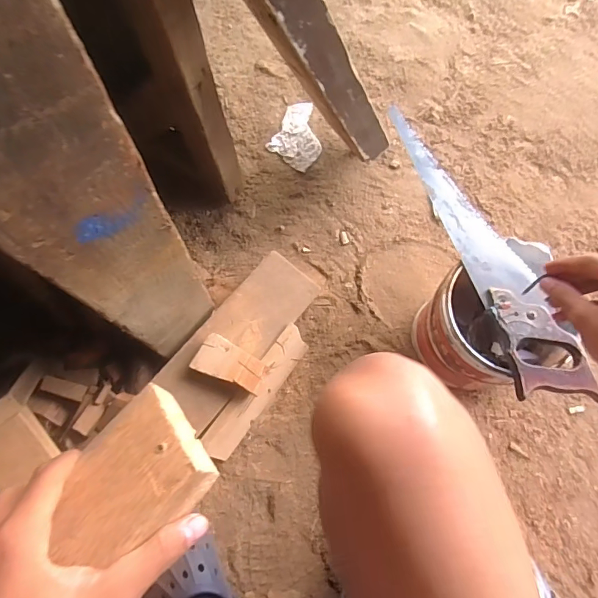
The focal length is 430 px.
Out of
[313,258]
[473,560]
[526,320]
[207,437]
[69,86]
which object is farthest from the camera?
[313,258]

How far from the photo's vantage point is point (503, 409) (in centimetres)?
72.7

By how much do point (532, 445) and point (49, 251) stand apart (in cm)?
74.3

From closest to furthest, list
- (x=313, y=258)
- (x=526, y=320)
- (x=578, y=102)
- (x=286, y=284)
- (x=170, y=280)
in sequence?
1. (x=170, y=280)
2. (x=526, y=320)
3. (x=286, y=284)
4. (x=313, y=258)
5. (x=578, y=102)

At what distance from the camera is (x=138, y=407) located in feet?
0.91

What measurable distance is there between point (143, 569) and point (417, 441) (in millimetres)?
165

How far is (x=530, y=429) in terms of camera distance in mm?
719

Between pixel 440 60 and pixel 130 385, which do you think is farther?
pixel 440 60

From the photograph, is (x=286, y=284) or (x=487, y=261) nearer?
(x=487, y=261)

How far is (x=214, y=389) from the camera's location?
0.65 metres

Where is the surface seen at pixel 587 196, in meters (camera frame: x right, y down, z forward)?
(0.569, -0.202, 0.856)

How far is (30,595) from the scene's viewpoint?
198mm

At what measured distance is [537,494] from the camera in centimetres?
68.8

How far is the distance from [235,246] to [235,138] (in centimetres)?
23.8

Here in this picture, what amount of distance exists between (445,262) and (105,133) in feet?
2.12

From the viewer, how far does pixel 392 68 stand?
3.006 feet

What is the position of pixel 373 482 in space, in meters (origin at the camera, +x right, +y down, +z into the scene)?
(0.046, 0.113, 0.267)

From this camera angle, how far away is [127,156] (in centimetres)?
31.2

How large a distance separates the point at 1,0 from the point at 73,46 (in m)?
0.04

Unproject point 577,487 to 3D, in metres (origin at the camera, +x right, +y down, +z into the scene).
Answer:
(0.445, 0.302, 0.694)

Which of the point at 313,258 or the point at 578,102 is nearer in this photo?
the point at 313,258

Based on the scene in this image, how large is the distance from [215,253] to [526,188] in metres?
0.62

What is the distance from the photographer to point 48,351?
0.69 metres
